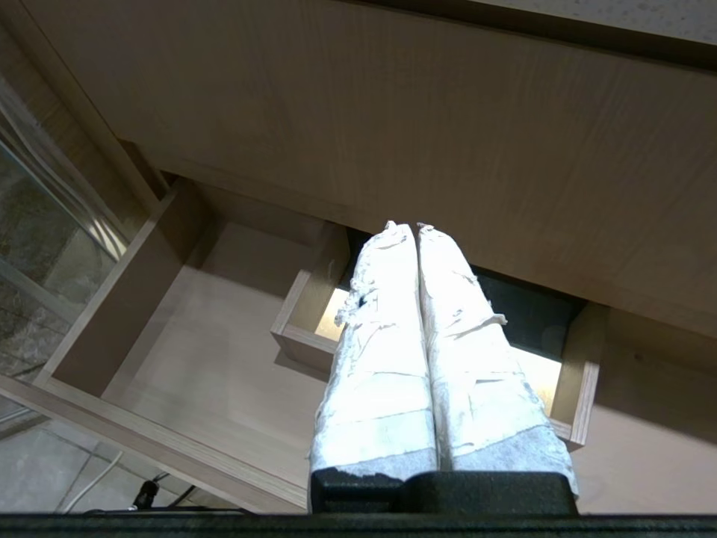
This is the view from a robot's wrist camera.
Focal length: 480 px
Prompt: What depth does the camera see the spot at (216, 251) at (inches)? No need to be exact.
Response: 32 inches

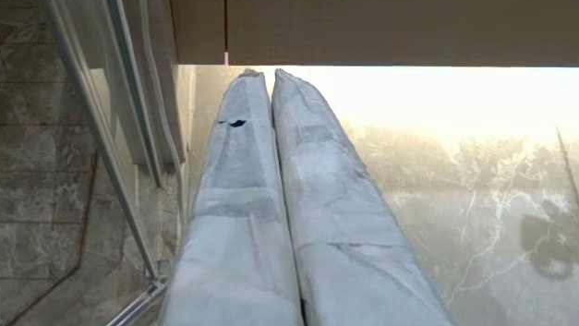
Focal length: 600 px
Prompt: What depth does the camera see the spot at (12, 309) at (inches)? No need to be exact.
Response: 27 inches

